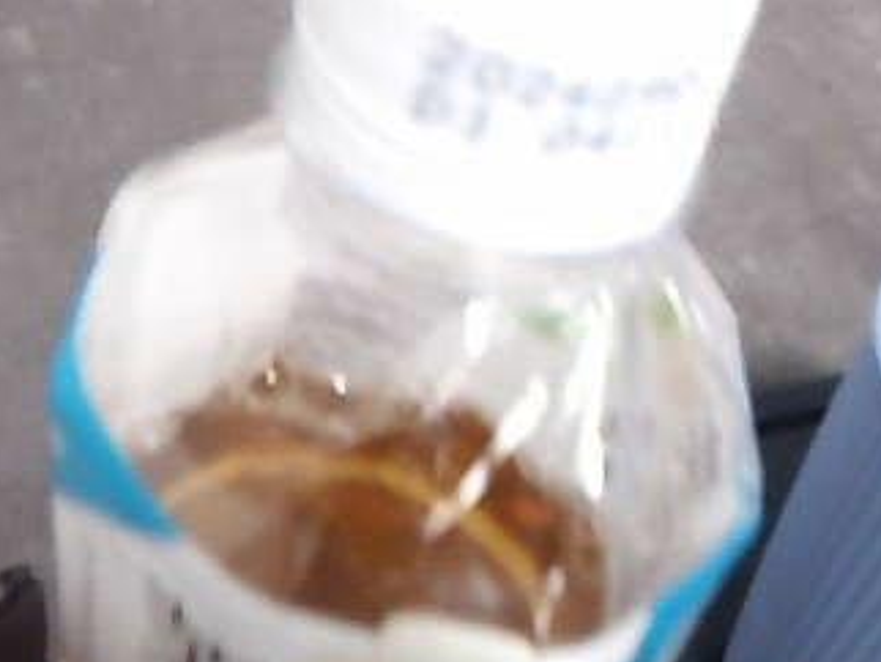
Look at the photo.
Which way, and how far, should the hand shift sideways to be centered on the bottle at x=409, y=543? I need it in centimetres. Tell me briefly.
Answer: My estimate is 0.6 centimetres to the left.
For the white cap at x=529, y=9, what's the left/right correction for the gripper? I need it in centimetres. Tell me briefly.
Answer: Estimate: 0.2 centimetres to the right.
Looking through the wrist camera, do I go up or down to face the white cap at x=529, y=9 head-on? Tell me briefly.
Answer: Looks like up.
